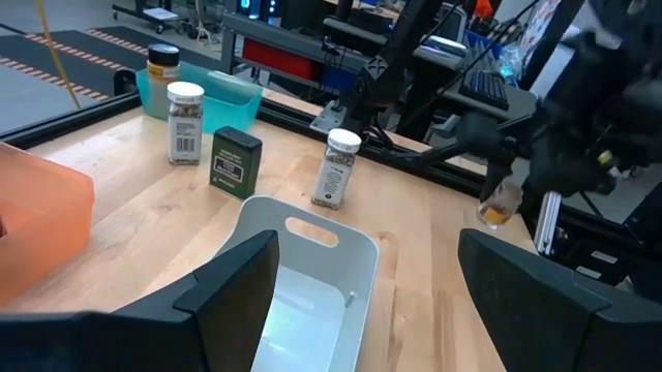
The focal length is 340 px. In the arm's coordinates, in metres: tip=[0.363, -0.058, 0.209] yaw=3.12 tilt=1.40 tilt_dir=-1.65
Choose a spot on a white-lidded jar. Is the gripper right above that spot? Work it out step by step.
White-lidded jar: at (184, 92)
Spot straight below the gripper: below the image
Gap right in the image ≈ -0.182 m
Gap up in the image ≈ 0.344 m
Image right, in the arm's axes = (cos(yaw), sin(yaw)) = (cos(3.12), sin(3.12)) = (-1.000, 0.022)
Image up, in the arm's axes = (-sin(yaw), cos(yaw)) = (-0.022, -1.000)
Move = gap right × image right + gap up × image up = -0.182 × (-1.000, 0.022) + 0.344 × (-0.022, -1.000) = (0.174, -0.348) m
Target = tip + move = (0.363, -0.058) + (0.174, -0.348) = (0.537, -0.406) m
Length of the move = √(0.174² + (-0.348)²) = 0.389 m
Lined up (within 0.02 m)? 0.389 ≥ 0.02, so no
